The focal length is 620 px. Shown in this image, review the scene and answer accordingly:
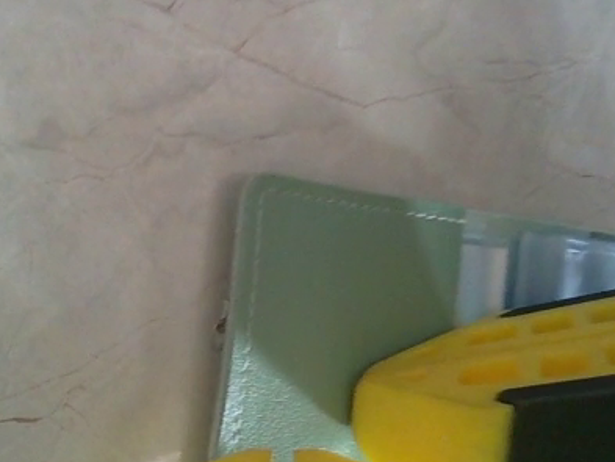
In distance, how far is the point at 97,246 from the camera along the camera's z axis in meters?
0.106

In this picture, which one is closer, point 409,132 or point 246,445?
point 246,445

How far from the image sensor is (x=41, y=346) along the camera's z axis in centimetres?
10.2

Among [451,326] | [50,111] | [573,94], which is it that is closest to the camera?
[50,111]

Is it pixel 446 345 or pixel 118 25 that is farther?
pixel 446 345

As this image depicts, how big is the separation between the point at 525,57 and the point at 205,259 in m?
0.095

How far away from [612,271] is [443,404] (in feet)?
0.305

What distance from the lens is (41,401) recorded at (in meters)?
0.103

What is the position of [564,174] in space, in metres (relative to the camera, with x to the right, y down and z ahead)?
(0.067, -0.015, 0.164)

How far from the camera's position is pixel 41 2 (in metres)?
0.100

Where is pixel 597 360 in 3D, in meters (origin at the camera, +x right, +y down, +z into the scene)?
(0.049, 0.022, 0.105)

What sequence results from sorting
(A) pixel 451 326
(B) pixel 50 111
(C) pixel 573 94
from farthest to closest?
(C) pixel 573 94 → (A) pixel 451 326 → (B) pixel 50 111

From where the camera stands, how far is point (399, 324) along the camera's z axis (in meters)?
0.136

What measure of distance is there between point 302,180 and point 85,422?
0.201ft

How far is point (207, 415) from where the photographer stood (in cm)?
11.8

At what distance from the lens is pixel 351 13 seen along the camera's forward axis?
0.130 m

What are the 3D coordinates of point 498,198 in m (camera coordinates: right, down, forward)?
(0.047, -0.008, 0.153)

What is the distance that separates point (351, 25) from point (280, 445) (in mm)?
87

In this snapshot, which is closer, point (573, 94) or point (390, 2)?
point (390, 2)

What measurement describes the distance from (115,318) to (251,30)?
60 mm

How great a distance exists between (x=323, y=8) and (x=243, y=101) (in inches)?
1.05

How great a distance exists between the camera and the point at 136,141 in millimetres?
109

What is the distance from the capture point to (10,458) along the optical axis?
100 millimetres
